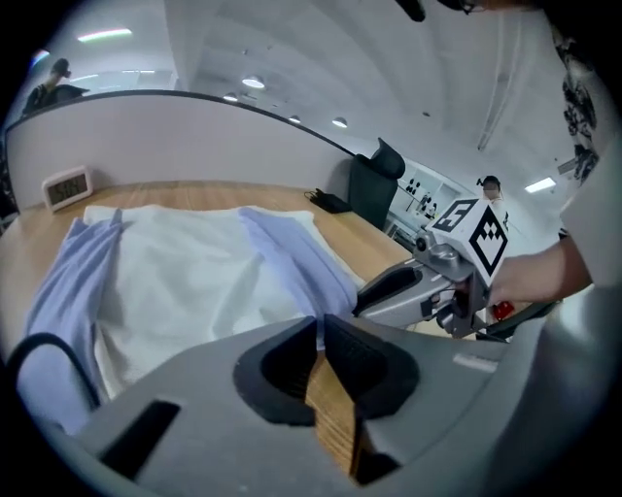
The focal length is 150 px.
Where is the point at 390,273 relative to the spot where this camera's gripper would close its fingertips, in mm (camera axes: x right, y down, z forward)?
(90, -16, 72)

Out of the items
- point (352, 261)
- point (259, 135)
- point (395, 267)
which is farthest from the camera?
point (259, 135)

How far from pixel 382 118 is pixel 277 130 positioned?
526.7 cm

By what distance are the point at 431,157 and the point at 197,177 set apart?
545.7 cm

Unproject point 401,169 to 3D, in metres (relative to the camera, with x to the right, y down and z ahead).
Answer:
(0.551, -0.491, 0.808)

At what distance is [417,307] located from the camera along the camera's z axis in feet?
0.40

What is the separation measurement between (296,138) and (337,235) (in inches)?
15.98

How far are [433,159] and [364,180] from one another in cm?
475.3

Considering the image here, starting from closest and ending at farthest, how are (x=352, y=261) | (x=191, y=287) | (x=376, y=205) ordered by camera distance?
(x=191, y=287) < (x=352, y=261) < (x=376, y=205)

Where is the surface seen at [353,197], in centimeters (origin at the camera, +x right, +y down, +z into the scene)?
(19.4, -25.2, 73.9)

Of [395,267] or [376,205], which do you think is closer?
[395,267]

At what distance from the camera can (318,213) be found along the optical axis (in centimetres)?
46.0

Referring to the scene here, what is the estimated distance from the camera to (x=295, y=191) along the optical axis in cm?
56.8

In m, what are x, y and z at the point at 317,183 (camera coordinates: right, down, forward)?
(0.005, -0.302, 0.688)

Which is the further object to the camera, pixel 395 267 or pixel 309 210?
pixel 309 210

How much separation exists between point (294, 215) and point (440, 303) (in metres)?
0.32

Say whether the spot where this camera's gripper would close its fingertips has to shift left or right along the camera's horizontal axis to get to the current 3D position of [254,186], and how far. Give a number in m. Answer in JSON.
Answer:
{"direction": "left", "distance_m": 0.218}

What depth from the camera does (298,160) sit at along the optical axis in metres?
0.54

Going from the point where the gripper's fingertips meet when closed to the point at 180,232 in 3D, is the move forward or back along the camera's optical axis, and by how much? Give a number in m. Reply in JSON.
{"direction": "forward", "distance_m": 0.055}

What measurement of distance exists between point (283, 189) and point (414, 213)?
2.04 m

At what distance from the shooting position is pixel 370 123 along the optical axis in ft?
12.67

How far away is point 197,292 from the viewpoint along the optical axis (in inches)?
4.68

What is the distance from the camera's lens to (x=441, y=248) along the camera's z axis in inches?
5.37

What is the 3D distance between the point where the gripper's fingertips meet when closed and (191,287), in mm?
134

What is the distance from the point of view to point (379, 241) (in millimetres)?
457

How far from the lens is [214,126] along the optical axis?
290mm

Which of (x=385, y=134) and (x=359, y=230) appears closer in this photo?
(x=359, y=230)
